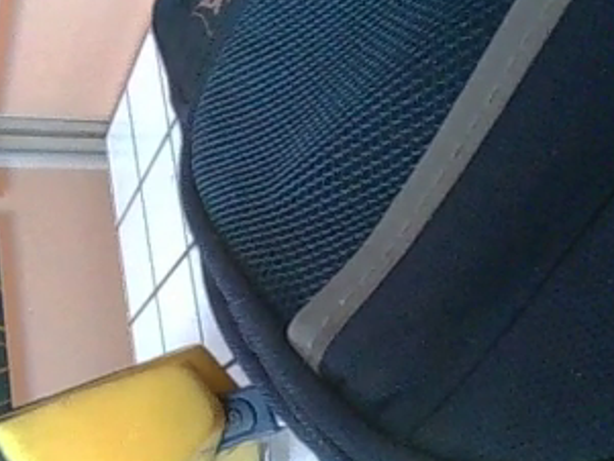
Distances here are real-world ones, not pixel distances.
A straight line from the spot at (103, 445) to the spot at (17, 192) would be 77.0cm long.
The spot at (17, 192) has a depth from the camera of 86.2cm.
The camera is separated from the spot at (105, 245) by 86.9cm.
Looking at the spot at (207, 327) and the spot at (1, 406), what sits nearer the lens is the spot at (207, 327).
